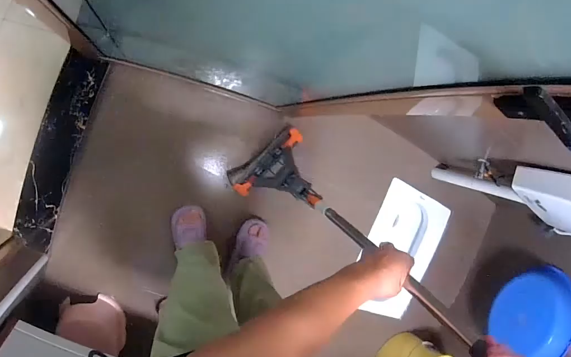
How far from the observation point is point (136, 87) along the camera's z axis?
1.015m

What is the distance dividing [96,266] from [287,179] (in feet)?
2.435

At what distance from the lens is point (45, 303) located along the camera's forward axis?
36.70 inches

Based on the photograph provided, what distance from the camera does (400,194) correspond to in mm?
1472

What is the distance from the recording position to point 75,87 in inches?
37.02

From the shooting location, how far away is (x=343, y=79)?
1.235 metres

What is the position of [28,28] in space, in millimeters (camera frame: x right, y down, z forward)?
(-849, -548, 858)

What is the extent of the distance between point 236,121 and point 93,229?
2.026 ft

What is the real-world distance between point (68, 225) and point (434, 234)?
1.599m

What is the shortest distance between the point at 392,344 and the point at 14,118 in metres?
1.936

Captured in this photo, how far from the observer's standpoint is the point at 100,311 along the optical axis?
1041mm

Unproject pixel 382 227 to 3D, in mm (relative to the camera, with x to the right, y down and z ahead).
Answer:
(442, 210, 1490)

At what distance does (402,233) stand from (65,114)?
4.885ft

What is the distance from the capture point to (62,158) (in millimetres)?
966

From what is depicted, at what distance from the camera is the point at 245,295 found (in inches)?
37.43

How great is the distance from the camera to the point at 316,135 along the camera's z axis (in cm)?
120.6

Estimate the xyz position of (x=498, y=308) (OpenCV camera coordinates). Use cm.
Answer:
(95.2, 52.7, 120.5)

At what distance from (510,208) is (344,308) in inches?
71.20
